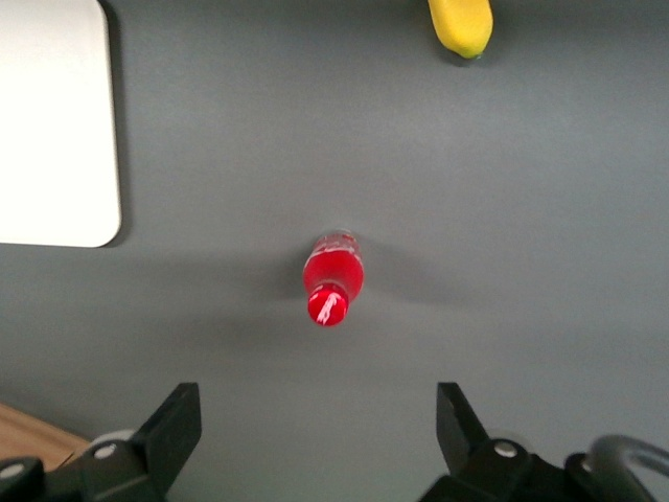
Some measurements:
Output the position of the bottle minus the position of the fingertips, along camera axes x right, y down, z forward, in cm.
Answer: (0.5, -3.6, 14.3)
